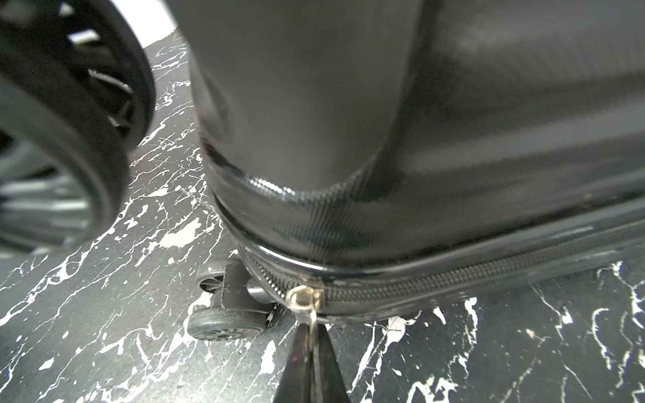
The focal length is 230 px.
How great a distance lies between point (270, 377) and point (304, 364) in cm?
12.1

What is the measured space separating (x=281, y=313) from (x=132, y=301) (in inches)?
5.35

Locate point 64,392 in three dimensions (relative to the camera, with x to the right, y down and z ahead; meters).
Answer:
(-0.193, 0.134, 0.163)

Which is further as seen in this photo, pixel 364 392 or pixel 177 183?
pixel 177 183

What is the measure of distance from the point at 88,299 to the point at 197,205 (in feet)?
0.393

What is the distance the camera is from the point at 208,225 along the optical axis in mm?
237

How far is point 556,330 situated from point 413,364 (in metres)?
0.105

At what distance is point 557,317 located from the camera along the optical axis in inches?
6.75

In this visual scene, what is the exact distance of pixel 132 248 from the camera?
228 millimetres

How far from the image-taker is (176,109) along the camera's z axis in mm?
366

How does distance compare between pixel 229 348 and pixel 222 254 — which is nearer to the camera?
pixel 229 348

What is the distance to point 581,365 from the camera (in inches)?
6.12

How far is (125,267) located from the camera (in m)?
0.216

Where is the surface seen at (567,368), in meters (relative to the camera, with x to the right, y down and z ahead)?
(0.161, 0.102, 0.155)

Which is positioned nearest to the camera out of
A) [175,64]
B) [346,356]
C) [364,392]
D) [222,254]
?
[346,356]

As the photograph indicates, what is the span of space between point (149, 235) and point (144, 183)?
0.080 m

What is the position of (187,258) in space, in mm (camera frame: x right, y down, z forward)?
(-131, 51, 217)

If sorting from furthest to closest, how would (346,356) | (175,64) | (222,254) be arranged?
(175,64) > (222,254) > (346,356)

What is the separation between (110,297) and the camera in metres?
0.201

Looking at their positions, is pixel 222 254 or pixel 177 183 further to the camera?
pixel 177 183

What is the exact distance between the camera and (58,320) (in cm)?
19.3

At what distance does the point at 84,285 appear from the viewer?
0.210m

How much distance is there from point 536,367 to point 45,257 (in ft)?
1.441
